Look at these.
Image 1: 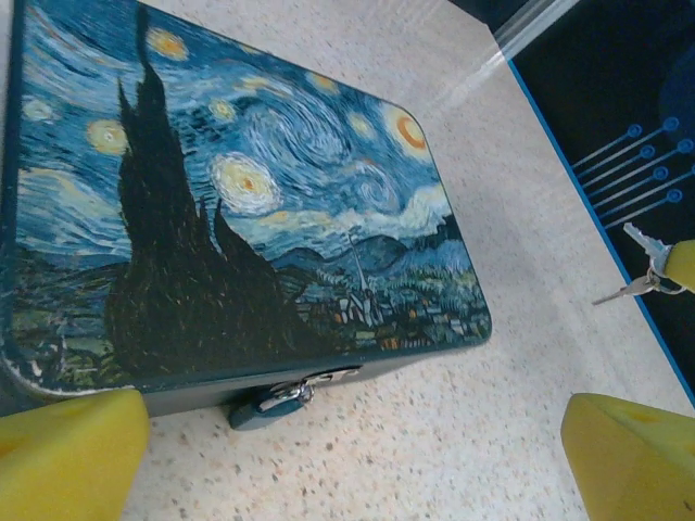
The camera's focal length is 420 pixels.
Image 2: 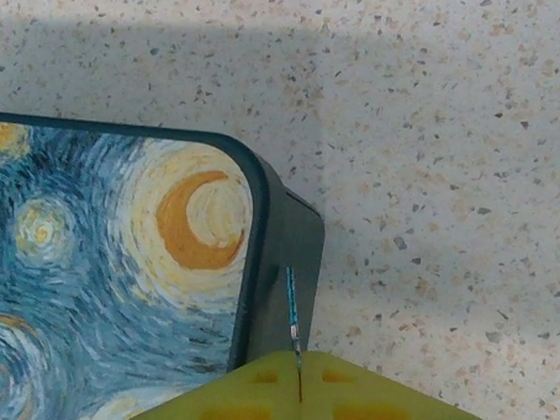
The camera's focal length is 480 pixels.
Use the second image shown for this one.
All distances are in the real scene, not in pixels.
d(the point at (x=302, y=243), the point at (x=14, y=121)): 76 mm
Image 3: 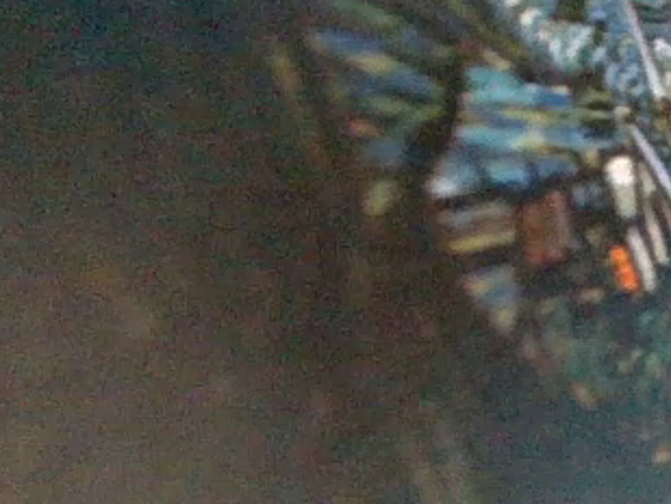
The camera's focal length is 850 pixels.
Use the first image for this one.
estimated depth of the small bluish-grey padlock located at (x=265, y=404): 150 mm
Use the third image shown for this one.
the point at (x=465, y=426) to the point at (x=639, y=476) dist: 17 mm
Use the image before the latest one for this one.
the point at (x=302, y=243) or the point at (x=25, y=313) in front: the point at (x=25, y=313)
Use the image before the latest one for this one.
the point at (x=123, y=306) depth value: 99 mm
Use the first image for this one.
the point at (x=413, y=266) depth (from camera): 170 mm
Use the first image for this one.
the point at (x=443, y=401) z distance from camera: 256 mm
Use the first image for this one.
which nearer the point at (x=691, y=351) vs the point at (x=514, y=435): the point at (x=514, y=435)
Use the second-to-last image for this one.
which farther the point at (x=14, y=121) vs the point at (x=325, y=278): the point at (x=325, y=278)
